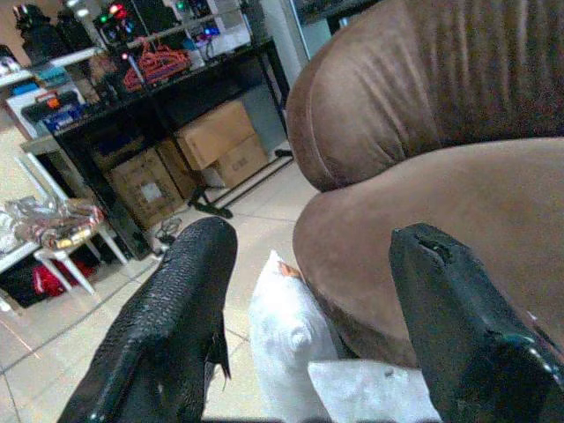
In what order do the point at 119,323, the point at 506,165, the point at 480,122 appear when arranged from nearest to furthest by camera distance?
the point at 119,323 → the point at 506,165 → the point at 480,122

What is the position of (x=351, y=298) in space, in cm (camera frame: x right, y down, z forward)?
(9.7, 12.9, 52.7)

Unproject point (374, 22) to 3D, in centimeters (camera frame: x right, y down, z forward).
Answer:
(19.6, -41.4, 78.6)

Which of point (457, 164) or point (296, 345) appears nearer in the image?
point (296, 345)

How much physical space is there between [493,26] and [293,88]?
40.6 centimetres

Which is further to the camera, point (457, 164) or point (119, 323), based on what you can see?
point (457, 164)

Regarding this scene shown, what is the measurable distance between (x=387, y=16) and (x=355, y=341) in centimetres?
67.8

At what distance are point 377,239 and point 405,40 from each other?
0.472m

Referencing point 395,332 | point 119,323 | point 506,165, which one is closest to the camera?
point 119,323

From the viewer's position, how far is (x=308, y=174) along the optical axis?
818 millimetres

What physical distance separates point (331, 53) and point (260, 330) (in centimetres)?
59.3

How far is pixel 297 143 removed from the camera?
0.789 metres

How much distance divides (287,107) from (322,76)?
0.100m

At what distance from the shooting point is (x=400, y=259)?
0.099 metres

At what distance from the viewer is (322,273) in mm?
589

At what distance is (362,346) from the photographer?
550 mm

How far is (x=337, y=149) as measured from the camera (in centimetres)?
76.9

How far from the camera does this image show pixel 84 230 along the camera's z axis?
1583 millimetres

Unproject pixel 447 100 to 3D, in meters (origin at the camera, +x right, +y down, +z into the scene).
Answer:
(0.344, -0.232, 0.757)

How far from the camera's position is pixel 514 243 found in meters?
0.446

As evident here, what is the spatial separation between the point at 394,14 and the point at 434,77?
167 mm

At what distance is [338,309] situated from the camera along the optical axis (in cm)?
55.7

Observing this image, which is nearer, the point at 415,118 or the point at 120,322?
the point at 120,322
